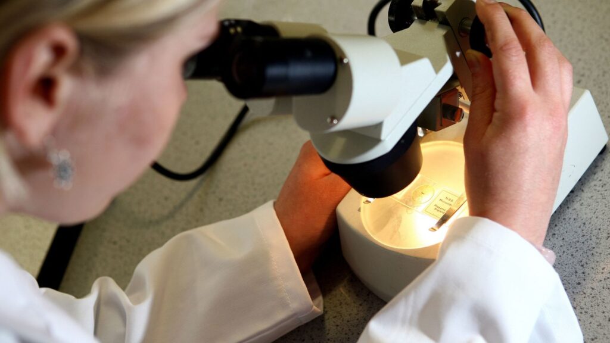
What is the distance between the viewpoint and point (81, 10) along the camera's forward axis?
375 mm

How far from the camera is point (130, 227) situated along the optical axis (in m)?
1.00

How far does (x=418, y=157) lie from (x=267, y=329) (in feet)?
0.97

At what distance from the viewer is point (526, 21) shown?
0.62 metres

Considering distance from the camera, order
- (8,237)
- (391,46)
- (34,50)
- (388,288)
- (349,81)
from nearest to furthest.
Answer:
(34,50), (349,81), (391,46), (388,288), (8,237)

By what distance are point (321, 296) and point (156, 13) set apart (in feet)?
1.60

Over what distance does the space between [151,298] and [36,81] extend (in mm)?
407

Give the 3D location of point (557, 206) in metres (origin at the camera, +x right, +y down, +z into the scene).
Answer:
(0.32, 0.04, 0.73)

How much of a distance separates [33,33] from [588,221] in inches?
25.5

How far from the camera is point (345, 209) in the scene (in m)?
0.74

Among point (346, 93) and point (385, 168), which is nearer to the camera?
point (346, 93)

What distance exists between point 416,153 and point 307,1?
2.30ft

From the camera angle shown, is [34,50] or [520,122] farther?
[520,122]

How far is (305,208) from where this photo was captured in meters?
0.78

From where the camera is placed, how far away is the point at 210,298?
2.42 ft

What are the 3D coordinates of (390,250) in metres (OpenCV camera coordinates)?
(0.10, 0.09, 0.68)

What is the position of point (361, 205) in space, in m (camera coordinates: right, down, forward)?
(0.07, 0.04, 0.74)

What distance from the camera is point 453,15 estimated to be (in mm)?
613

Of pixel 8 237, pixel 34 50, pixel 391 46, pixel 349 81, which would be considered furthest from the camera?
pixel 8 237

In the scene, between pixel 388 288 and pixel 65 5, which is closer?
pixel 65 5

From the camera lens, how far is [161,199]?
1023 mm

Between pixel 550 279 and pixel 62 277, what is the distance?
78cm

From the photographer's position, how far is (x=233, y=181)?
99cm
